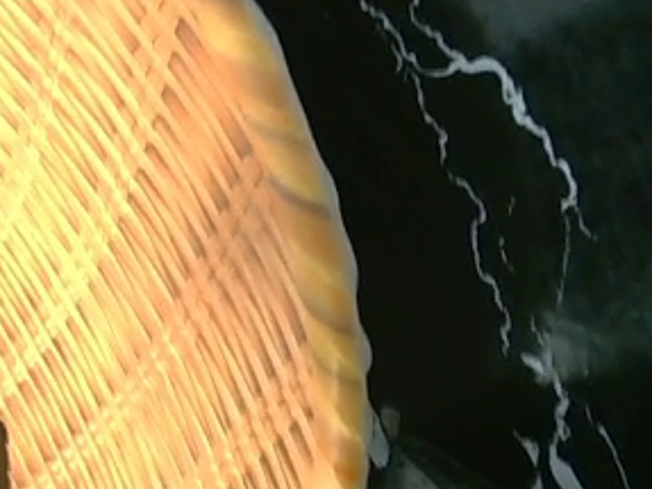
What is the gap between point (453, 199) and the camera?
131mm

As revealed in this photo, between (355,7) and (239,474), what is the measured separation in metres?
0.08

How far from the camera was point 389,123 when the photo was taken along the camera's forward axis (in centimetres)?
13.5

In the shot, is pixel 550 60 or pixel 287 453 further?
pixel 287 453

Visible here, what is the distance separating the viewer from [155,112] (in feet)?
0.48

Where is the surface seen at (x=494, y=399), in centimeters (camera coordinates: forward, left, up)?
(13.5, -2.5, -2.3)

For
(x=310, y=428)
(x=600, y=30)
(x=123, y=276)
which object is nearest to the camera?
(x=600, y=30)

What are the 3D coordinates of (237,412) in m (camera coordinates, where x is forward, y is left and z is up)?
(0.156, 0.016, -0.030)

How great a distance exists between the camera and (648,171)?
0.364 ft

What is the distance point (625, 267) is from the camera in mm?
116

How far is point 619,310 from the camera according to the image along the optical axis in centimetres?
11.8

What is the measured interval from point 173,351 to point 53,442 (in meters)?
0.07

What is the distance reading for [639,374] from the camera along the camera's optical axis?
4.65 inches

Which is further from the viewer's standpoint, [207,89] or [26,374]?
[26,374]

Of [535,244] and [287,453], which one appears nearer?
[535,244]

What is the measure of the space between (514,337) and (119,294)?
82mm

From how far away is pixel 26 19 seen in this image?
16.5 cm

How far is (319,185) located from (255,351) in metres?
0.04

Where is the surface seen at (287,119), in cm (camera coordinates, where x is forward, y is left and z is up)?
(11.6, 0.5, 1.6)

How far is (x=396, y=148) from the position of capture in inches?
5.34

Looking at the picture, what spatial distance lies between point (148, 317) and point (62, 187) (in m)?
0.03

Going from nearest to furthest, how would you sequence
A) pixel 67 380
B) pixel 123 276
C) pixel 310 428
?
pixel 310 428 < pixel 123 276 < pixel 67 380

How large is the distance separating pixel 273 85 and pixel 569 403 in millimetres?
59
